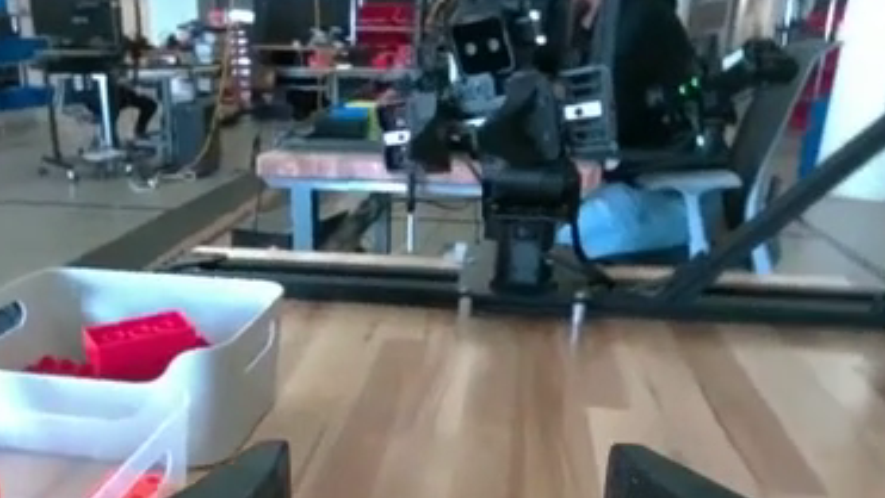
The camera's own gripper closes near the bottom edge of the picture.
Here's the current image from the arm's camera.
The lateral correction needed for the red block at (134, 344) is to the left.
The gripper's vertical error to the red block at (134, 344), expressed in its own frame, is 11.0 cm down.
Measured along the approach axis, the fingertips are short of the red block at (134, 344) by 36.4 cm.
